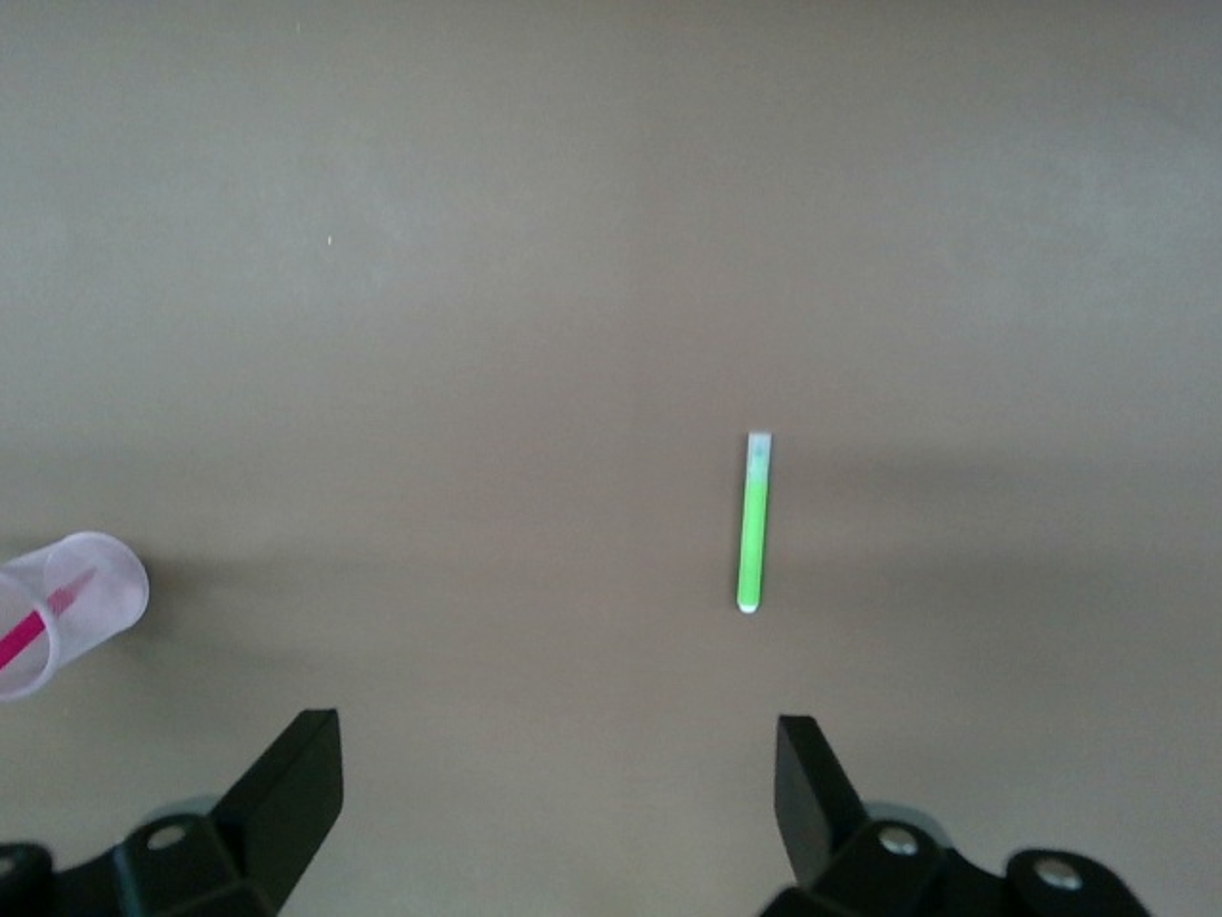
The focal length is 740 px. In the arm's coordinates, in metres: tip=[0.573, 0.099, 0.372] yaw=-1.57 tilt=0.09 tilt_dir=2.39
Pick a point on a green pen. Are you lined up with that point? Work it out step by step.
Green pen: at (757, 440)
Where the gripper would land: (626, 451)
Error right in the image: about 0.093 m
Error up in the image: about 0.008 m
Image right, in the arm's axes = (cos(yaw), sin(yaw)) = (cos(-1.57), sin(-1.57)) = (0.001, -1.000)
Image up, in the arm's axes = (-sin(yaw), cos(yaw)) = (1.000, 0.001)
Move = error right * image right + error up * image up = 0.093 * (0.001, -1.000) + 0.008 * (1.000, 0.001) = (0.008, -0.093) m
Target = tip + move = (0.573, 0.099) + (0.008, -0.093) = (0.581, 0.006) m
Length of the move = sqrt(0.008^2 + (-0.093)^2) = 0.093 m
Lined up (within 0.02 m)? 0.093 >= 0.02, so no
